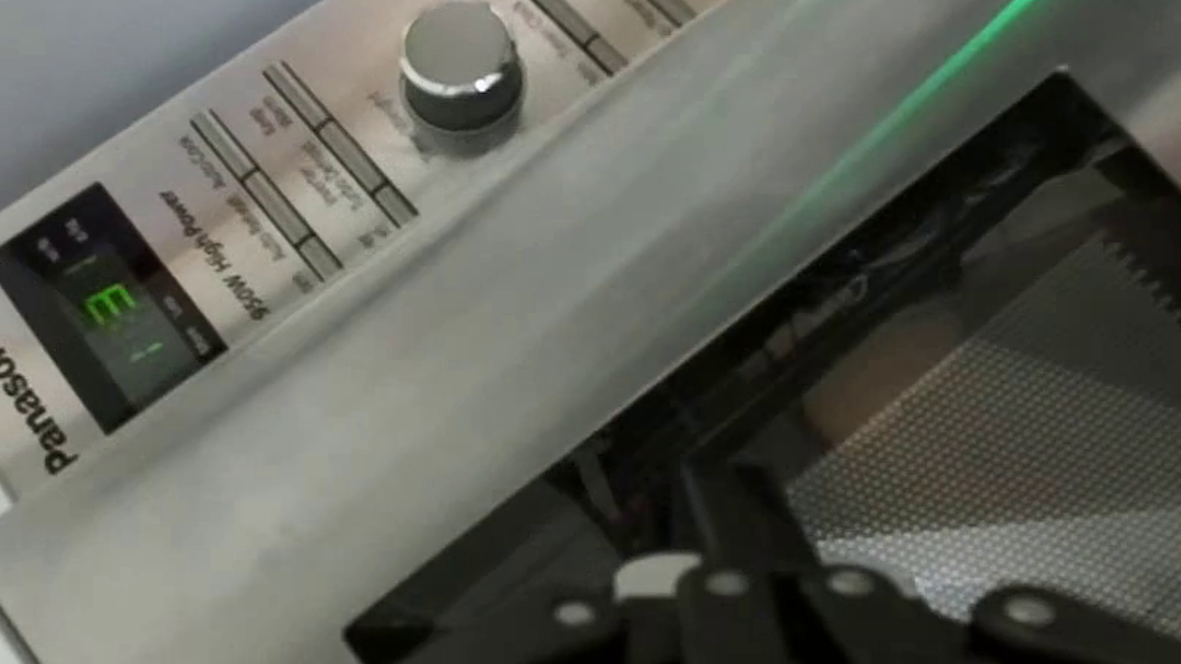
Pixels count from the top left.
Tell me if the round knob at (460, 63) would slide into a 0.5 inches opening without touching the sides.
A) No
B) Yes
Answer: A
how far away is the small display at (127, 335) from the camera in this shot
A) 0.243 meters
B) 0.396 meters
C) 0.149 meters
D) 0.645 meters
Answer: A
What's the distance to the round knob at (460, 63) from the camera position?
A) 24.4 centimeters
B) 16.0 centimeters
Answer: A
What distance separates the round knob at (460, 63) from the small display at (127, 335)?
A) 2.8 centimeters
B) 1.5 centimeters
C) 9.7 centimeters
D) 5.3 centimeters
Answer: C
